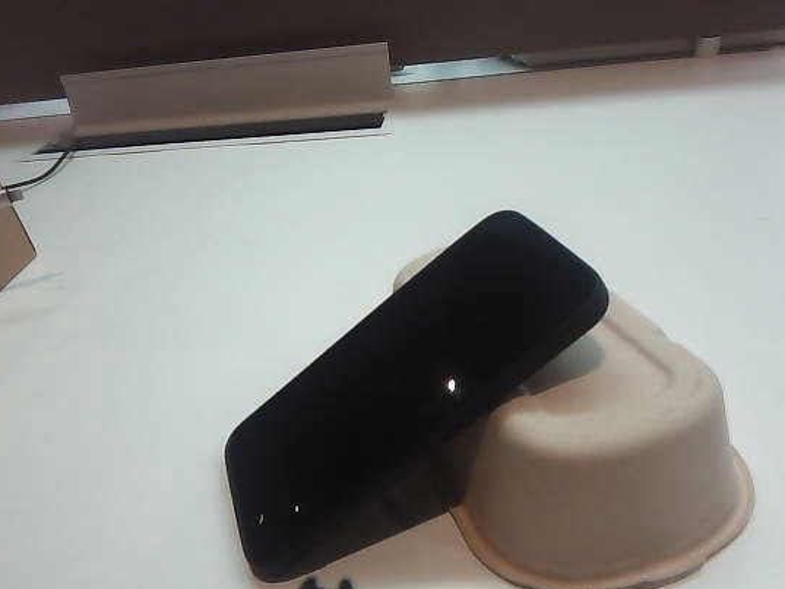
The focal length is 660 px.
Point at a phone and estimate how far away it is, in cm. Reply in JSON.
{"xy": [412, 383], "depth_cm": 24.7}
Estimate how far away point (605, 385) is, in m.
0.232
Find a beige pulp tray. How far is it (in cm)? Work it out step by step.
Pixel: (610, 453)
Edges: (508, 582), (715, 375)
Size in the image = √((715 − 508)² + (582 − 375)²) = 293 px
True size ≈ 10.2 cm
Distance = focal length × true size / size in the image = 660 × 10.2 / 293 = 23.0 cm
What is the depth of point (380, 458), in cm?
23.6
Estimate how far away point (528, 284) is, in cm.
24.1
